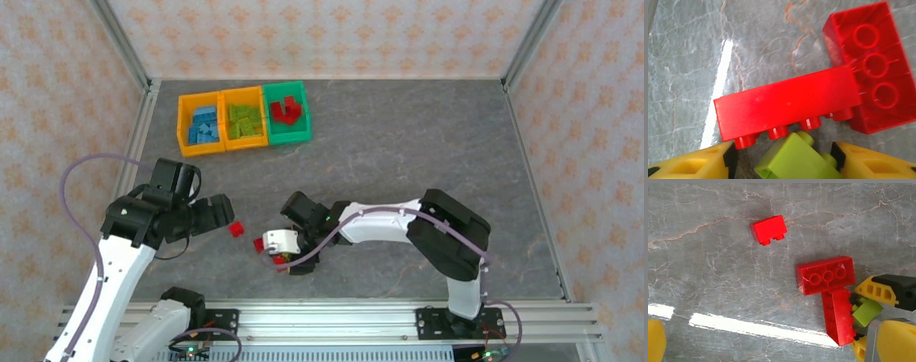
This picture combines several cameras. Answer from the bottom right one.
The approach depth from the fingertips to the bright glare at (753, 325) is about 0.14 m.
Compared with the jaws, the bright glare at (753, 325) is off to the left.
